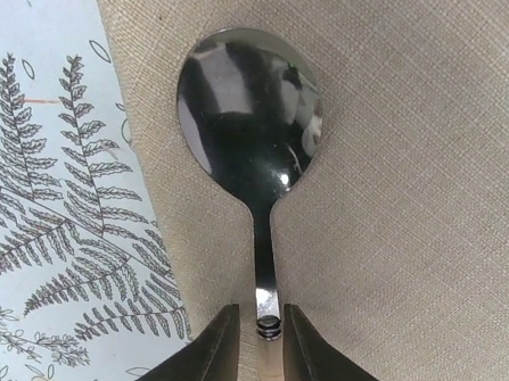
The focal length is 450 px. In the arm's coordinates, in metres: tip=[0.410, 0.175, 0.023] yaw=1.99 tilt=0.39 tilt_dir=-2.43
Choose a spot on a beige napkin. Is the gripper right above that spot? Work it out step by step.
Beige napkin: at (452, 234)
Going straight down, the gripper lands at: (261, 308)
Gap right in the picture ~ 0.057 m
Gap up in the picture ~ 0.030 m
Picture right, in the arm's axes = (cos(yaw), sin(yaw)) = (cos(1.99), sin(1.99)) = (-0.407, 0.913)
Picture up, in the arm's axes = (-sin(yaw), cos(yaw)) = (-0.913, -0.407)
Move = gap right * picture right + gap up * picture up = 0.057 * (-0.407, 0.913) + 0.030 * (-0.913, -0.407) = (-0.051, 0.040) m
Goal = tip + move = (0.410, 0.175) + (-0.051, 0.040) = (0.359, 0.215) m
Distance to move = sqrt((-0.051)**2 + 0.040**2) = 0.065 m
Lined up (within 0.02 m)? 0.065 >= 0.02, so no
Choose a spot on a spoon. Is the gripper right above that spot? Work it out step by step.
Spoon: at (249, 107)
Going straight down, the gripper lands at: (261, 308)
Gap right in the picture ~ -0.002 m
Gap up in the picture ~ 0.067 m
Picture right, in the arm's axes = (cos(yaw), sin(yaw)) = (cos(1.99), sin(1.99)) = (-0.407, 0.913)
Picture up, in the arm's axes = (-sin(yaw), cos(yaw)) = (-0.913, -0.407)
Move = gap right * picture right + gap up * picture up = -0.002 * (-0.407, 0.913) + 0.067 * (-0.913, -0.407) = (-0.060, -0.029) m
Goal = tip + move = (0.410, 0.175) + (-0.060, -0.029) = (0.350, 0.146) m
Distance to move = sqrt((-0.060)**2 + (-0.029)**2) = 0.067 m
Lined up (within 0.02 m)? 0.067 >= 0.02, so no
